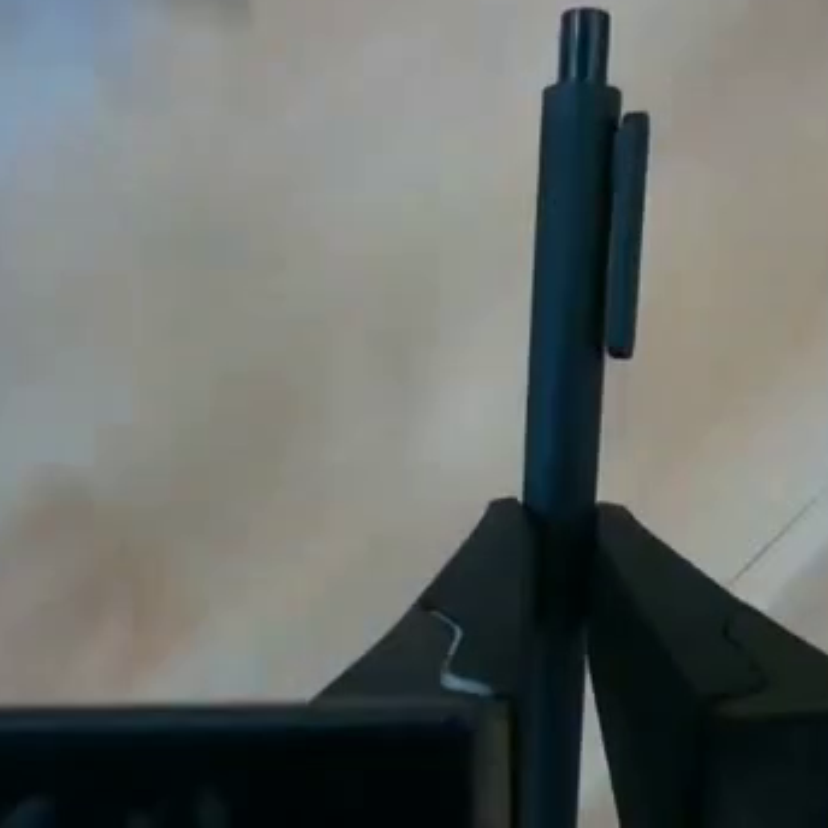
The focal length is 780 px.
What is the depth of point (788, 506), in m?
0.182
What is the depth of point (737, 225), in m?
0.177
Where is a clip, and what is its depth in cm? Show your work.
Position in the image: (624, 227)
Edge pixels: (616, 357), (634, 112)
Size in pixels = √((634 − 616)² + (357 − 112)²) = 246 px
Physical size ≈ 2.8 cm
Depth = focal length × physical size ÷ size in pixels = 780 × 2.8 ÷ 246 = 8.9 cm
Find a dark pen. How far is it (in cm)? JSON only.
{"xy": [571, 249], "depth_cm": 9.1}
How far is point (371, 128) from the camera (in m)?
0.158
